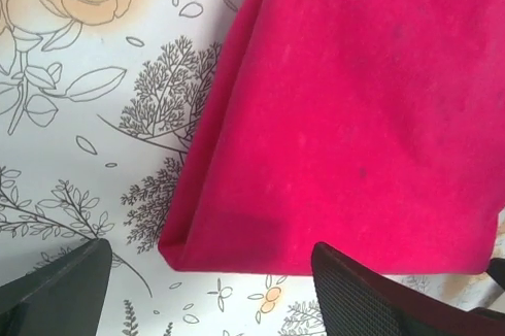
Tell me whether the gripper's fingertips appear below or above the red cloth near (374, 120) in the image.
In the image, the gripper's fingertips are below the red cloth near (374, 120).
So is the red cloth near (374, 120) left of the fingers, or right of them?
For the red cloth near (374, 120), it's right.
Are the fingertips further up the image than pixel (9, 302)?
Yes.
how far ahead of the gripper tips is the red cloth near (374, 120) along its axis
2.2 inches along the approach axis.
